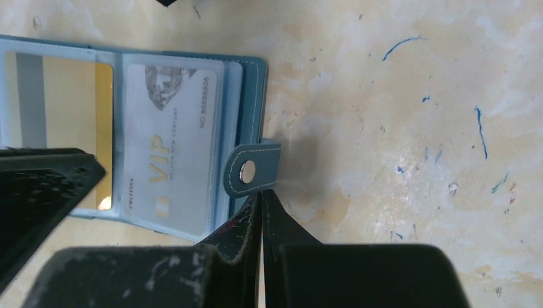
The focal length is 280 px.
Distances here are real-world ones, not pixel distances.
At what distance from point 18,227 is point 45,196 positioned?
1.3 cm

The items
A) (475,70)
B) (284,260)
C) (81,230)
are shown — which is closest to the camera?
(284,260)

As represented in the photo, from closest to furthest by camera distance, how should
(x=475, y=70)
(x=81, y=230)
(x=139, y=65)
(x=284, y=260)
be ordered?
(x=284, y=260) < (x=475, y=70) < (x=139, y=65) < (x=81, y=230)

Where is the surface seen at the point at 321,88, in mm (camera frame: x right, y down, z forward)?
(25, -33, 140)

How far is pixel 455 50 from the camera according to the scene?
0.412 feet

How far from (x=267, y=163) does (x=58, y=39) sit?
15.2cm

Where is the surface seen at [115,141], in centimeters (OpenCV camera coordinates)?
(-8.9, -0.7, 15.7)

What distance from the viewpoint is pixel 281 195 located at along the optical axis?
15.2cm

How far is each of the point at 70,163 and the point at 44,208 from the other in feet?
0.061

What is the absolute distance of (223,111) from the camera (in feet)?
0.457

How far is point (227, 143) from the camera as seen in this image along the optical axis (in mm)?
141

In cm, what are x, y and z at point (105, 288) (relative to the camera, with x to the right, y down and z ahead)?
(-1.8, 1.5, 3.0)

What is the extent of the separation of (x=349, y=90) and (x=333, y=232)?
7.5cm

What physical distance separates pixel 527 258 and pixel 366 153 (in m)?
0.090

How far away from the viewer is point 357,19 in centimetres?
13.2

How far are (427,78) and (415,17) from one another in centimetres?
2.8

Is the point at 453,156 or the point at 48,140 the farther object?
the point at 48,140

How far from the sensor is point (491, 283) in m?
0.136

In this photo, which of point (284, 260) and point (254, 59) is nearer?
point (284, 260)

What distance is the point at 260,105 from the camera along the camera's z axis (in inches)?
5.64

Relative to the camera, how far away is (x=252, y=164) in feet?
0.411

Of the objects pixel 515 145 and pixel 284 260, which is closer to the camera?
pixel 284 260

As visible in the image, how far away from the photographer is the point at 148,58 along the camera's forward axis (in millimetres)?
145
